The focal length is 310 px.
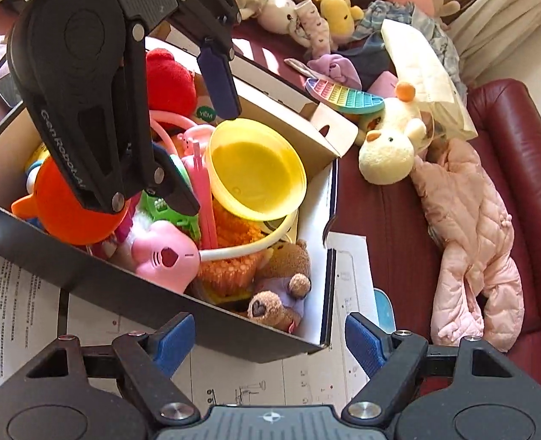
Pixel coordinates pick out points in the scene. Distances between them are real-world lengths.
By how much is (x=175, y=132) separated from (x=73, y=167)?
0.219 m

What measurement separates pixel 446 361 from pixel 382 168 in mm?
502

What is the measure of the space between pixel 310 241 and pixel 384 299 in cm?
24.0

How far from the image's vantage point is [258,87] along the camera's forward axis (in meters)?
0.522

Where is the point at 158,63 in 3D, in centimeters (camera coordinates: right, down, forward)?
(-10.6, -15.0, 26.5)

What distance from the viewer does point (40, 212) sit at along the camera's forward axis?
0.529 ft

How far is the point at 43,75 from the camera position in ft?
0.223

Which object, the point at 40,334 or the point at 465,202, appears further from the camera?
the point at 465,202

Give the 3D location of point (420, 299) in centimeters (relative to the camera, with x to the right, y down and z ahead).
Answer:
(30.8, 16.0, 59.2)

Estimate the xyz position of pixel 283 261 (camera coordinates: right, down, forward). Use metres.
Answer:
(0.011, 0.036, 0.279)

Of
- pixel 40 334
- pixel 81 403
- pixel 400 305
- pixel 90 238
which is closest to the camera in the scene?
pixel 81 403

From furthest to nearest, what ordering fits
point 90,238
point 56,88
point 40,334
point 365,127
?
point 365,127
point 40,334
point 90,238
point 56,88

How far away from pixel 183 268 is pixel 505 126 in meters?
1.154

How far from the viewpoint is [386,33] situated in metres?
0.680

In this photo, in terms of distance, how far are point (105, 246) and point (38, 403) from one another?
188 mm

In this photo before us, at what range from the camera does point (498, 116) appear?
894 millimetres

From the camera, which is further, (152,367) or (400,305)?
(400,305)

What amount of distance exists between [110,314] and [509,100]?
4.285 feet

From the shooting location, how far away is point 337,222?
1.644ft

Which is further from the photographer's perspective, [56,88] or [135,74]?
[135,74]

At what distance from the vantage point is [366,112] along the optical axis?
1.914 feet

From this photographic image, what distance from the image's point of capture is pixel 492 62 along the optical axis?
1.085 metres

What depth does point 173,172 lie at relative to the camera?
5.64 inches
